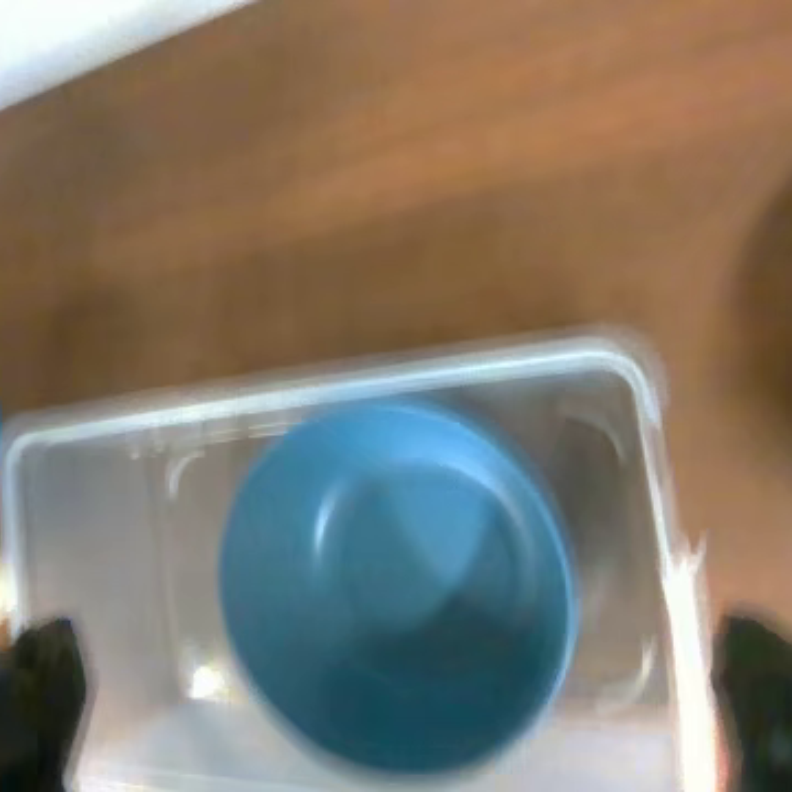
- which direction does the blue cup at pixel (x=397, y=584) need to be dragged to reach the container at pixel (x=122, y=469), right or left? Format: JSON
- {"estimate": "left"}
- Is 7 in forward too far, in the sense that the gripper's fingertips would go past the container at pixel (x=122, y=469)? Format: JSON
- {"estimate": false}
